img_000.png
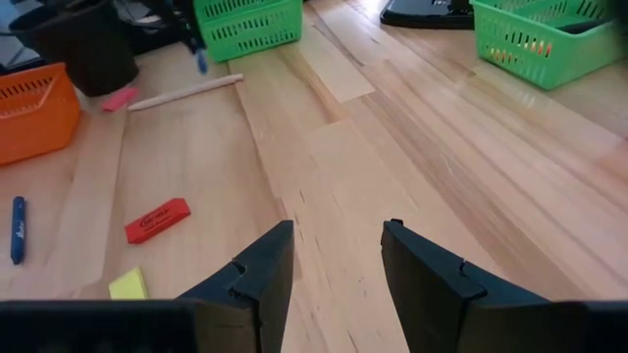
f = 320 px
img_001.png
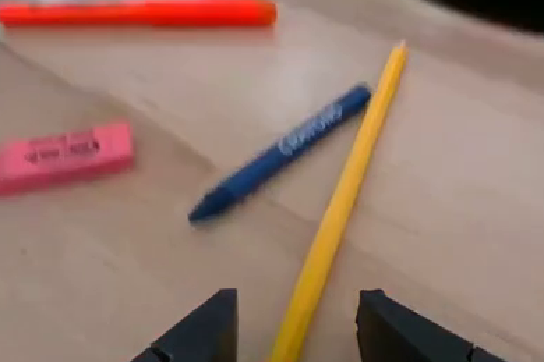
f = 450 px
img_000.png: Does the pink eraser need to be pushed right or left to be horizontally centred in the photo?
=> Right
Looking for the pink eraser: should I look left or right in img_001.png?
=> Left
